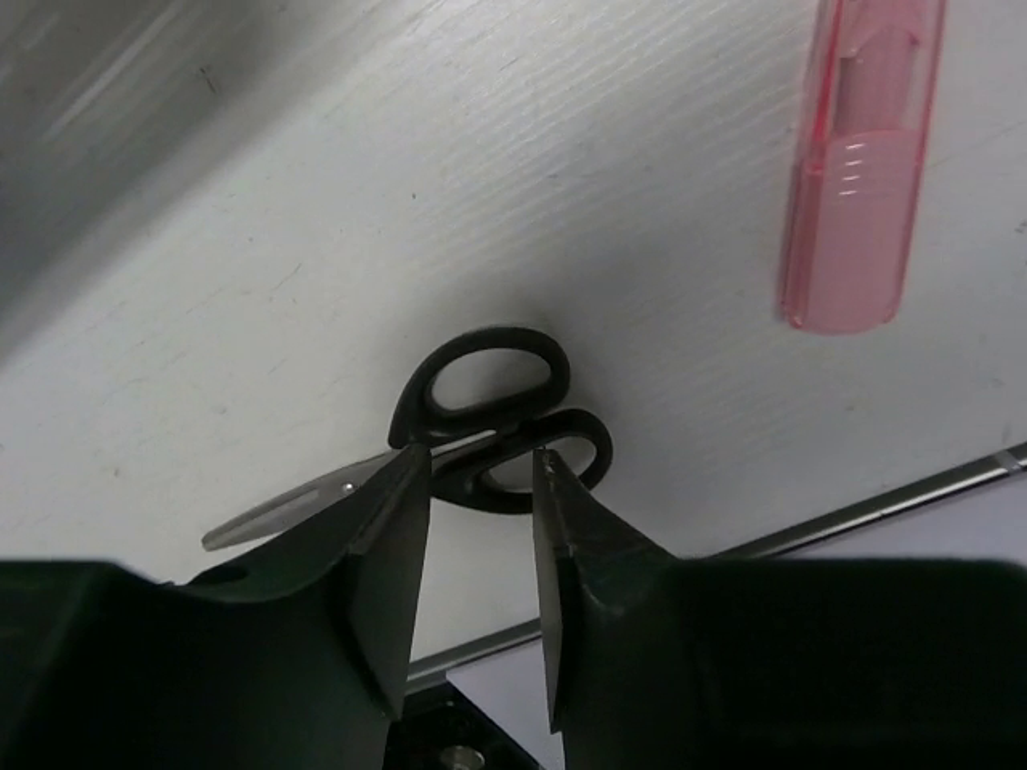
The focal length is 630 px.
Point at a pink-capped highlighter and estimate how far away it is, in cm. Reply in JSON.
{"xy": [875, 47], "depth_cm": 12.7}
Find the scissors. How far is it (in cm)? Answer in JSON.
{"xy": [522, 424], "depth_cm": 18.9}
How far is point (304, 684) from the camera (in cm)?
6.0
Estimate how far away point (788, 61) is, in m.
0.14
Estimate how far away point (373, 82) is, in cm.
14.8
